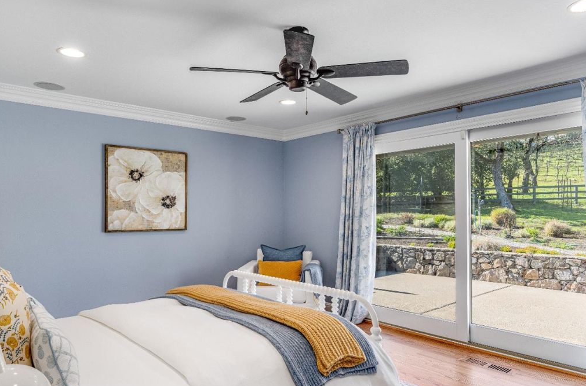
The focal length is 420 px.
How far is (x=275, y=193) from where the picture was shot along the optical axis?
5682 mm

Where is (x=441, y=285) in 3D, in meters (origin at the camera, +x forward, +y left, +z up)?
(4.12, -1.45, -0.90)

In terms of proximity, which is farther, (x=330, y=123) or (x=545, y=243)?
(x=330, y=123)

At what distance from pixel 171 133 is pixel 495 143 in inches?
130

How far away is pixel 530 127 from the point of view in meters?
3.54

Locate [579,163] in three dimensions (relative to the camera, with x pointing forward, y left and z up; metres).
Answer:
(3.34, -2.25, 0.23)

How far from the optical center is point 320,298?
8.96 feet

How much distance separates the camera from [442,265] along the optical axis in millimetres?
4133

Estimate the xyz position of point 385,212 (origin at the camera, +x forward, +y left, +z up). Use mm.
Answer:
(4703, -1024, -214)

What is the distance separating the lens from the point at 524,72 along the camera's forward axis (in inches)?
134

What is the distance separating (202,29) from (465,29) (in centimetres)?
162

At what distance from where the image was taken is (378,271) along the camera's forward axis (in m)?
4.72

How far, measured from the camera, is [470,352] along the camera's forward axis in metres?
3.70

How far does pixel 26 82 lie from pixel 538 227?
4.47 meters

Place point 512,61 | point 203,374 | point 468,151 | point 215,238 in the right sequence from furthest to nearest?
point 215,238
point 468,151
point 512,61
point 203,374

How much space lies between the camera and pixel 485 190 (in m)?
3.86

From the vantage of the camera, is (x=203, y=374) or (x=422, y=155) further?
(x=422, y=155)

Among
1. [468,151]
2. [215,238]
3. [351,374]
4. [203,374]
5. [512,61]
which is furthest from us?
[215,238]

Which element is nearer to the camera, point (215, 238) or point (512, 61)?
point (512, 61)

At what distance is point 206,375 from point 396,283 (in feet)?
10.7

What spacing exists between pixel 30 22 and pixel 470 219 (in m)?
3.72

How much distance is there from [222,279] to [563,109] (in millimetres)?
3830

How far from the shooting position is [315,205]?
5.31m
